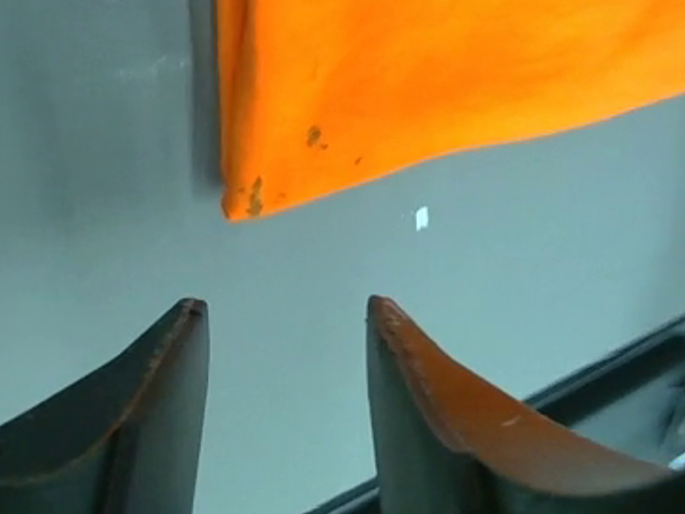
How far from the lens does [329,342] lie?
0.235 m

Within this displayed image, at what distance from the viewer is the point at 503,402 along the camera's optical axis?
0.095 m

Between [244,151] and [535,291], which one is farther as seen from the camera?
[535,291]

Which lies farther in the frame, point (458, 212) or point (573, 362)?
point (573, 362)

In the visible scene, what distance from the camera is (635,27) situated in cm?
21.6

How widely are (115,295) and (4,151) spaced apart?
0.158 feet

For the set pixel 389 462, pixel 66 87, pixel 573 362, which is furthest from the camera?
pixel 573 362

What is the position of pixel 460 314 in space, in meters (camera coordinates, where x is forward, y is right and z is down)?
(0.270, 0.042, 0.020)

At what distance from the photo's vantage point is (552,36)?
19.8cm

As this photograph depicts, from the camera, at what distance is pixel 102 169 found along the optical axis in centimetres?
15.7

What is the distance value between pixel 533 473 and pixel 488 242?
0.196 meters

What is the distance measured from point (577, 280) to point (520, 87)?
0.423 ft

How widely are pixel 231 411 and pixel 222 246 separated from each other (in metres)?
0.062

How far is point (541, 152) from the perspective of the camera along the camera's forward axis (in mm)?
248

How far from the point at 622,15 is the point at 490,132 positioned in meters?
0.053

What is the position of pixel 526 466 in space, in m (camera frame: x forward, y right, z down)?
(0.068, 0.016, 0.019)

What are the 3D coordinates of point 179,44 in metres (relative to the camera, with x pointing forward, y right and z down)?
(0.152, -0.035, -0.045)

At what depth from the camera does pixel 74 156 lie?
0.151 meters

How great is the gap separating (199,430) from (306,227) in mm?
78

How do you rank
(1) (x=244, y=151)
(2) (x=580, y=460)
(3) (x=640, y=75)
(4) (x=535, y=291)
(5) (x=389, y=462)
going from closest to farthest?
(2) (x=580, y=460) → (5) (x=389, y=462) → (1) (x=244, y=151) → (3) (x=640, y=75) → (4) (x=535, y=291)

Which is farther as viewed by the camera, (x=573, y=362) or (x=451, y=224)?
(x=573, y=362)

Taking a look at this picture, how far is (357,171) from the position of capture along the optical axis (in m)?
0.186

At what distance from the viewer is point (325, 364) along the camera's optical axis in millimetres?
240
